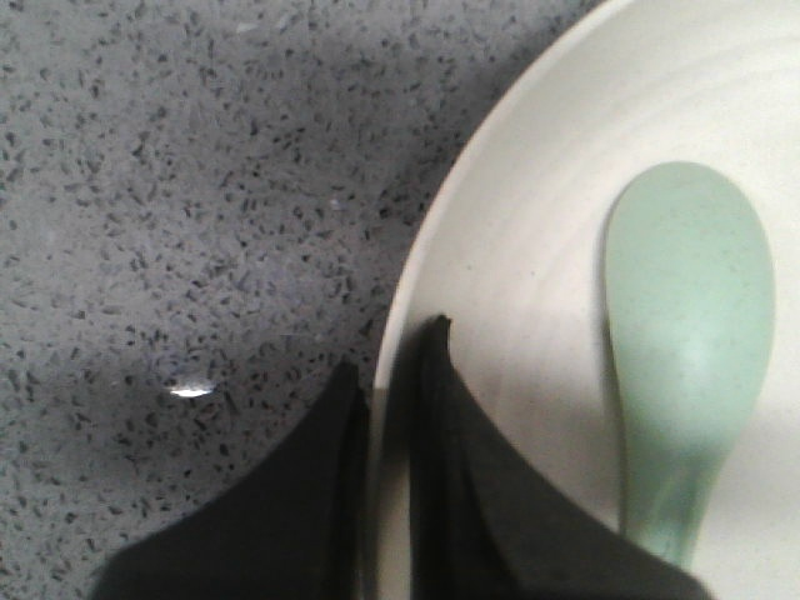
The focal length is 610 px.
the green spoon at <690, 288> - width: 37 mm
